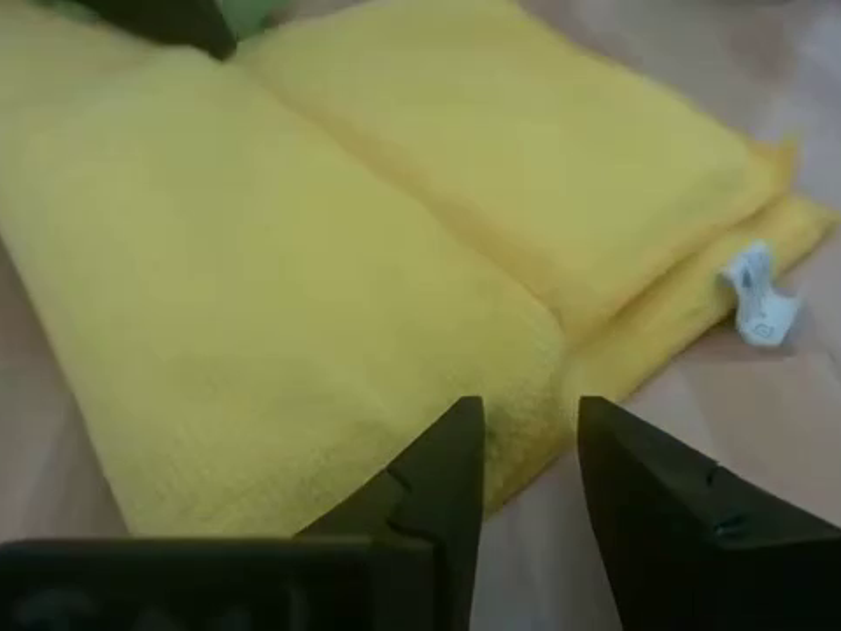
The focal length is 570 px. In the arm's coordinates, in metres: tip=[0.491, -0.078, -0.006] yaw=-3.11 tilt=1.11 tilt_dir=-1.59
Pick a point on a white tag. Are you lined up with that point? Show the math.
White tag: at (761, 300)
Going straight down, the gripper lands at: (530, 424)
Offset right in the image ≈ 0.061 m
Offset up in the image ≈ 0.040 m
Image right, in the arm's axes = (cos(yaw), sin(yaw)) = (cos(-3.11), sin(-3.11)) = (-1.000, -0.032)
Image up, in the arm's axes = (-sin(yaw), cos(yaw)) = (0.032, -1.000)
Move = offset right × image right + offset up × image up = 0.061 × (-1.000, -0.032) + 0.040 × (0.032, -1.000) = (-0.060, -0.042) m
Goal = tip + move = (0.491, -0.078) + (-0.060, -0.042) = (0.431, -0.120) m
Length of the move = √((-0.060)² + (-0.042)²) = 0.073 m
Lined up (within 0.02 m)? 0.073 ≥ 0.02, so no
